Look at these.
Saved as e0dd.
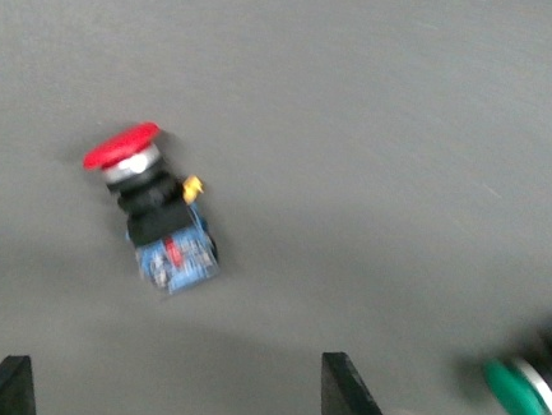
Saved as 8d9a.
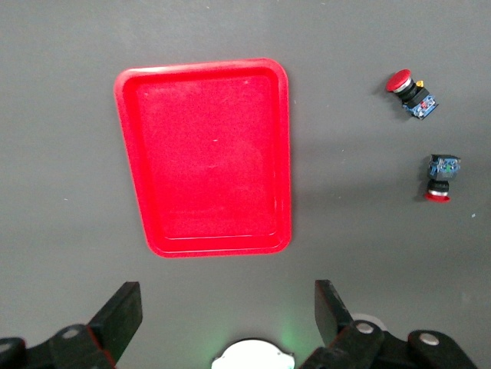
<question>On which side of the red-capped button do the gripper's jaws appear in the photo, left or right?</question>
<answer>Left.</answer>
